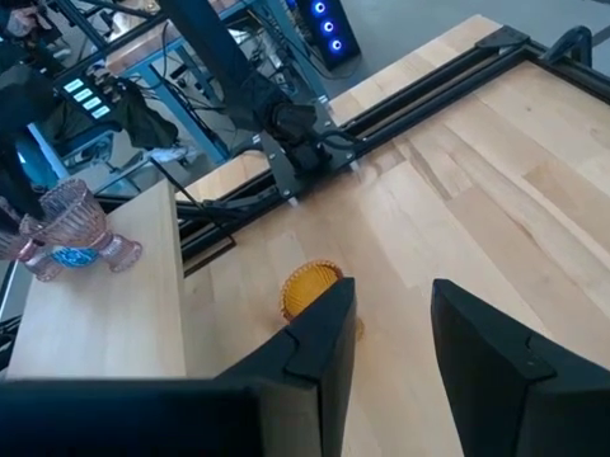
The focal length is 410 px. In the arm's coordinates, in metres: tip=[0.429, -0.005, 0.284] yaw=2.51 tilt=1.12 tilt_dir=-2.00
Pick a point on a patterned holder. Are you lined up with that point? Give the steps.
Patterned holder: at (71, 227)
Going straight down, the gripper lands: below the image
Offset right in the image ≈ -0.358 m
Offset up in the image ≈ 0.209 m
Image right, in the arm's axes = (cos(yaw), sin(yaw)) = (cos(2.51), sin(2.51)) = (-0.807, 0.590)
Image up, in the arm's axes = (-sin(yaw), cos(yaw)) = (-0.590, -0.807)
Move = offset right * image right + offset up * image up = -0.358 * (-0.807, 0.590) + 0.209 * (-0.590, -0.807) = (0.166, -0.380) m
New position = tip + move = (0.429, -0.005) + (0.166, -0.380) = (0.595, -0.385) m
Distance to move = sqrt(0.166^2 + (-0.380)^2) = 0.415 m
Lined up (within 0.02 m)? 0.415 >= 0.02, so no
